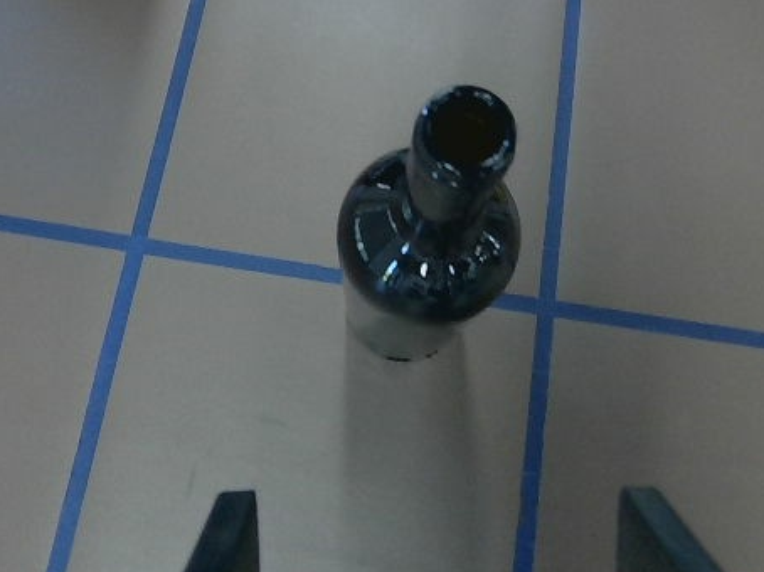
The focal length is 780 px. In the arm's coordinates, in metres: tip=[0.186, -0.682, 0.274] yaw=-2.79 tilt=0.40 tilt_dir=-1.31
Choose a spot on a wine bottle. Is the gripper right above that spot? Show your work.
Wine bottle: at (431, 249)
Spot straight below the gripper: (381, 496)
Gap right in the picture ≈ 0.010 m
Gap up in the picture ≈ 0.084 m
Picture right, in the arm's axes = (cos(yaw), sin(yaw)) = (cos(-2.79), sin(-2.79)) = (-0.939, -0.344)
Picture up, in the arm's axes = (-sin(yaw), cos(yaw)) = (0.344, -0.939)
Move = gap right × picture right + gap up × picture up = 0.010 × (-0.939, -0.344) + 0.084 × (0.344, -0.939) = (0.020, -0.082) m
New position = tip + move = (0.186, -0.682) + (0.020, -0.082) = (0.206, -0.764) m
Distance to move = √(0.020² + (-0.082)²) = 0.084 m
Lined up (within 0.02 m)? 0.084 ≥ 0.02, so no
